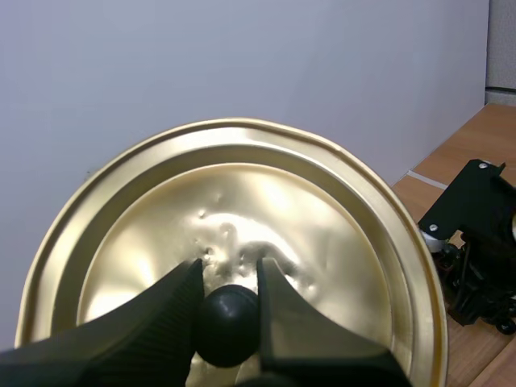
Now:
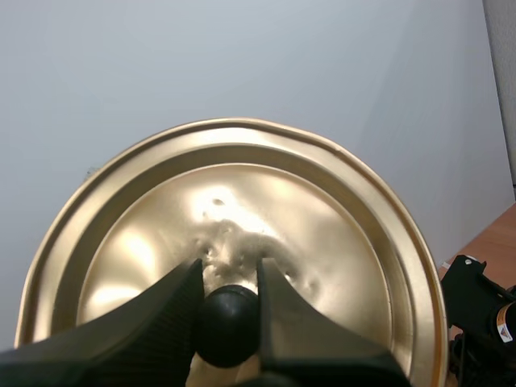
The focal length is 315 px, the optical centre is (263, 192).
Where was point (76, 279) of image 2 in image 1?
moved
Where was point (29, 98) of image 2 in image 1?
out of view
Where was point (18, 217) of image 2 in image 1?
out of view
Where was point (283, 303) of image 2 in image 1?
on the gripper
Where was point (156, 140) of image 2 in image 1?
moved
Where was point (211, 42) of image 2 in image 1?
out of view
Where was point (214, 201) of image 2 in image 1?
moved
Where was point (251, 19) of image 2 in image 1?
out of view
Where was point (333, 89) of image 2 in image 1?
out of view
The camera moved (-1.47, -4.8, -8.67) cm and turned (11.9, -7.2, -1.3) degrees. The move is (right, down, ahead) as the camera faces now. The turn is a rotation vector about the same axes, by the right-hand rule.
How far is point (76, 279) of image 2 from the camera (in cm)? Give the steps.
Same point in image 1: it moved, so can't triangulate
Estimated depth ≈ 13.4 cm
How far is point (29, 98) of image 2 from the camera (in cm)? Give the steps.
Same point in image 1: out of view, so can't triangulate
Estimated depth ≈ 33.8 cm
